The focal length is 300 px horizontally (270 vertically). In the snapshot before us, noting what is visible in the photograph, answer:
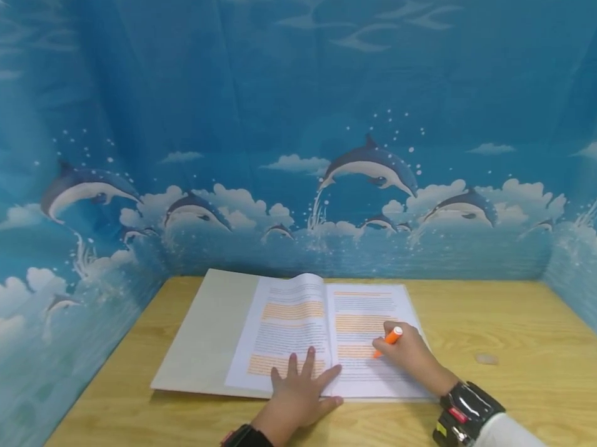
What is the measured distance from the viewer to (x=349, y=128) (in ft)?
1.714

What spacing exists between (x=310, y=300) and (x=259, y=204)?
0.264 m

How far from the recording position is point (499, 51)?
43.2 centimetres

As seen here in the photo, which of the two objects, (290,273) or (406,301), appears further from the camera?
(290,273)

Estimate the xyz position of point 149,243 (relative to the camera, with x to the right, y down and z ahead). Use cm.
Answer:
(-36.0, 5.3, 73.9)

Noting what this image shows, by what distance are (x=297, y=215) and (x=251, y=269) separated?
9.27 inches

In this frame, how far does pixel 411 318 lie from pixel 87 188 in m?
0.717

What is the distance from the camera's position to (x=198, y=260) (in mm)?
778

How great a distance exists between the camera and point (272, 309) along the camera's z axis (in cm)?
66.0

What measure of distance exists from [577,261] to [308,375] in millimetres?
643

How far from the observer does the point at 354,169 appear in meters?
0.572

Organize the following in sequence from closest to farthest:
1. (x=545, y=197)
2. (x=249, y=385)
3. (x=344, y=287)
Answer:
(x=249, y=385) → (x=545, y=197) → (x=344, y=287)

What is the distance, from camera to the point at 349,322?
651 millimetres

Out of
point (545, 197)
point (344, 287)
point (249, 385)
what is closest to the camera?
point (249, 385)

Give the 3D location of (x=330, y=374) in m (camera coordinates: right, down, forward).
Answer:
(0.059, 0.305, 0.538)

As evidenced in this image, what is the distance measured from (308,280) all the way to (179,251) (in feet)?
1.097

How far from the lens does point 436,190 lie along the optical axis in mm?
588

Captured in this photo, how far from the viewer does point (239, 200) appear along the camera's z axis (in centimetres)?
64.7

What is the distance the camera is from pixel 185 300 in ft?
2.541

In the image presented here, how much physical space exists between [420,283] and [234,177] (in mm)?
552

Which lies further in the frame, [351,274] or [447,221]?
[351,274]

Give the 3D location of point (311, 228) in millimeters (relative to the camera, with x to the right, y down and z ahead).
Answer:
(30, 14, 676)

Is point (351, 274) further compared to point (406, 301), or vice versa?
point (351, 274)
